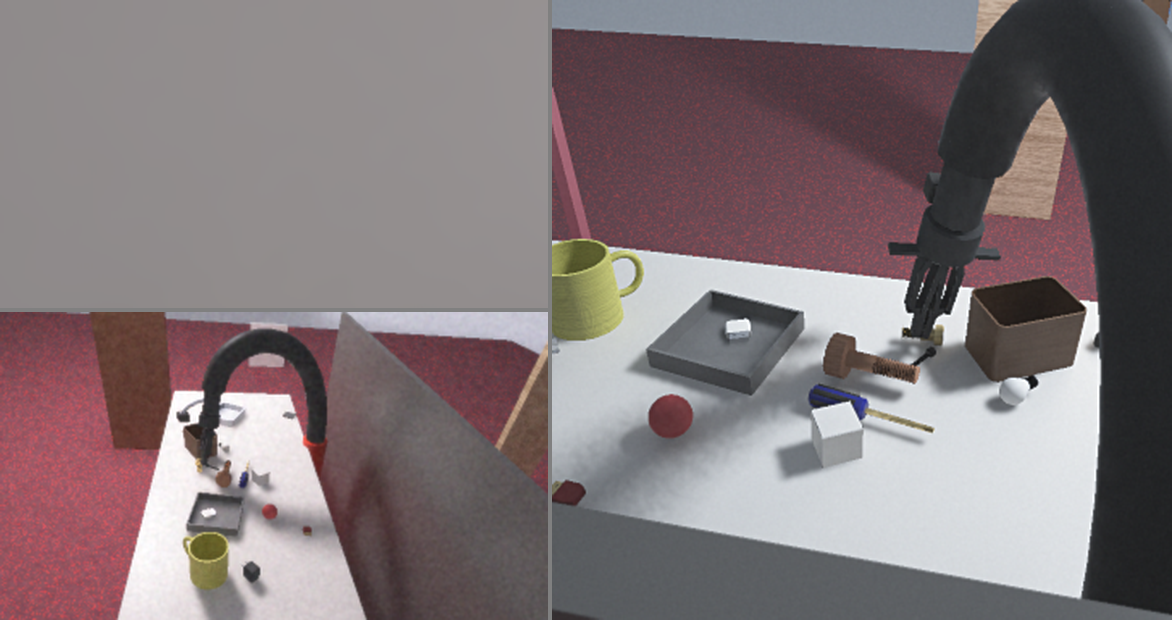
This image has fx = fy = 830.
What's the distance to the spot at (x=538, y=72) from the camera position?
That's 164 millimeters.
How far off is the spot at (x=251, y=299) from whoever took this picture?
Its depth is about 162 millimeters.
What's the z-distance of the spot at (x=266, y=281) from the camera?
I'd estimate 162 millimeters.
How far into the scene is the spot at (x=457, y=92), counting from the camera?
Somewhere near 164 millimeters.
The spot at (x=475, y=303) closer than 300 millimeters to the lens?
yes
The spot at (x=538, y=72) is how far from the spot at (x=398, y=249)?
Looks like 42 millimeters.
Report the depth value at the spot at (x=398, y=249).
Roughly 162 millimeters from the viewpoint.
